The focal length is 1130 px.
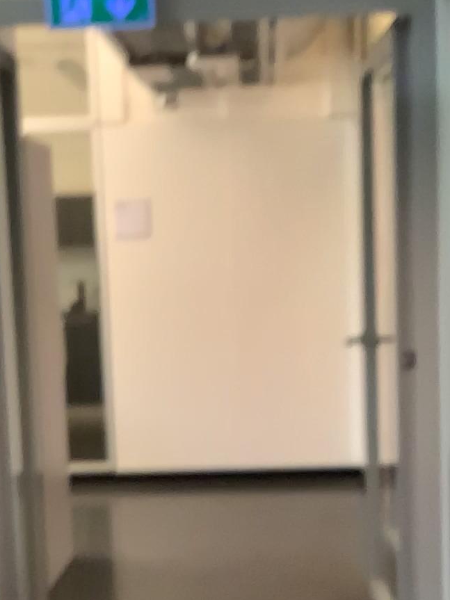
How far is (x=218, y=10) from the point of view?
3427 mm

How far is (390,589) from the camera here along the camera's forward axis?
381 cm

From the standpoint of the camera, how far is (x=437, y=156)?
337 cm

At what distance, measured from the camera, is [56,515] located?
4.66m
